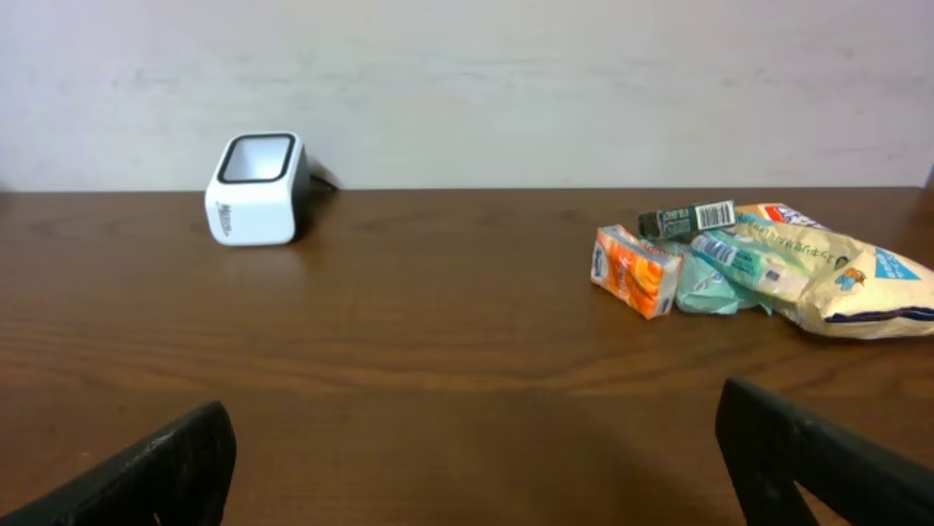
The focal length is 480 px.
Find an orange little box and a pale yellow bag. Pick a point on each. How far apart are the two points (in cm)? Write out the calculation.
Orange little box: pixel (635, 273), depth ≈ 36.8 cm
Pale yellow bag: pixel (863, 285), depth ≈ 30.5 cm
Difference in the image plane ≈ 12.6 cm
Depth difference = 36.8 - 30.5 = 6.3 cm
Total distance = sqrt(difference in the image plane^2 + depth difference^2) = sqrt(12.6^2 + 6.3^2) = 14.1 cm
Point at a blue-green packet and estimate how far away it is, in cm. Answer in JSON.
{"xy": [724, 271], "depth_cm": 36.4}
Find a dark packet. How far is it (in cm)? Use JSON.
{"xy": [686, 219], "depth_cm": 39.1}
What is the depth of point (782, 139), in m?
0.570
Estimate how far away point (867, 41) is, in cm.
51.1
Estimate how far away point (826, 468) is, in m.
0.065
